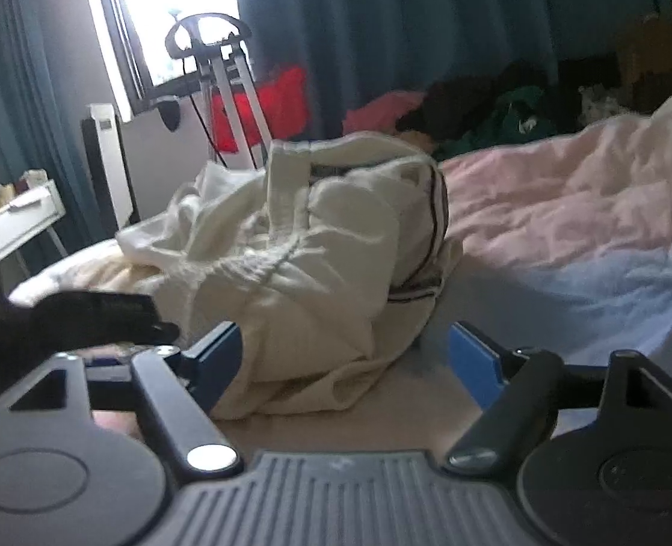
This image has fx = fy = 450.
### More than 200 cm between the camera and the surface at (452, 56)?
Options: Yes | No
No

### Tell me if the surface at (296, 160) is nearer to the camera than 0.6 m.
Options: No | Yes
Yes

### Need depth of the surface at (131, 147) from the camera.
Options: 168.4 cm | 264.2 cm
168.4 cm

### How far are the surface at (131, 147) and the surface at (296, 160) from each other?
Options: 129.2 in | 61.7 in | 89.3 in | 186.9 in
61.7 in

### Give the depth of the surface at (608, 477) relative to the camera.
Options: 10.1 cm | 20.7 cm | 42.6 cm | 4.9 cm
4.9 cm

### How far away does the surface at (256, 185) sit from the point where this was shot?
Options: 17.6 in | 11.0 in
17.6 in

